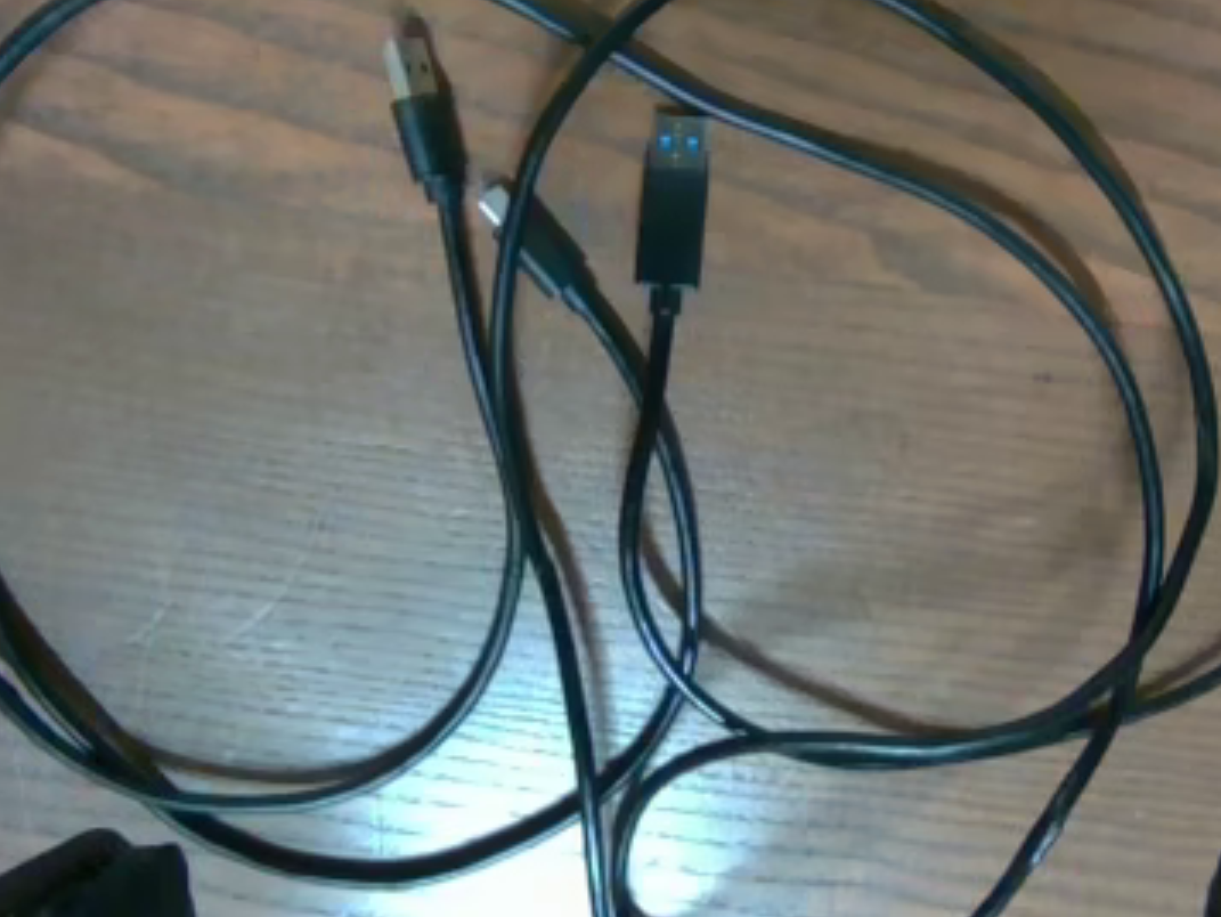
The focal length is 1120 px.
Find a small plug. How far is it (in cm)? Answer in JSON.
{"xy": [429, 128], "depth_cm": 24.6}
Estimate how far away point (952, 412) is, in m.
0.275
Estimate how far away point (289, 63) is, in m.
0.244
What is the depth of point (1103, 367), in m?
0.278
